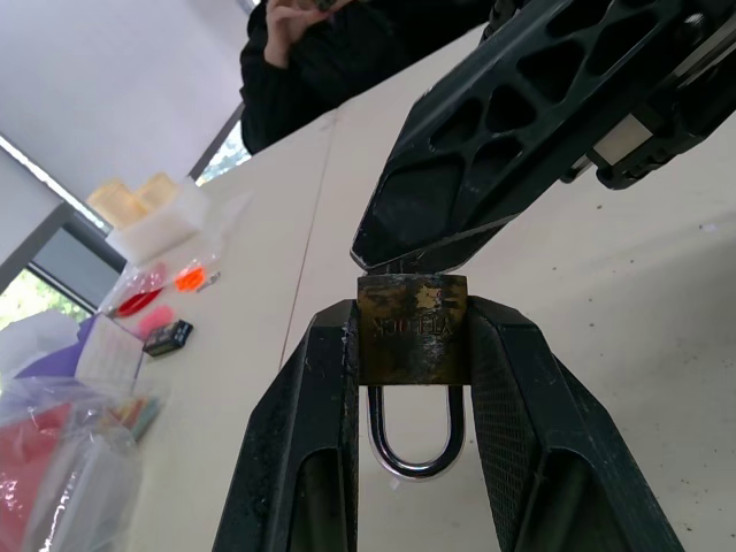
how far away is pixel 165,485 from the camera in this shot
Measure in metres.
Roughly 0.295 m from the viewpoint.
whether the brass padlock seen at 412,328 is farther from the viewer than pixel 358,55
no
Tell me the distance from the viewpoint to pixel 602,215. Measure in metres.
About 0.263 m from the camera.
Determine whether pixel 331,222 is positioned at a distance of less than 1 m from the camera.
yes
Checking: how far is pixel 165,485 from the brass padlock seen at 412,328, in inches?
About 10.9 in.
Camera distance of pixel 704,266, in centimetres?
It's about 21.1 cm away.
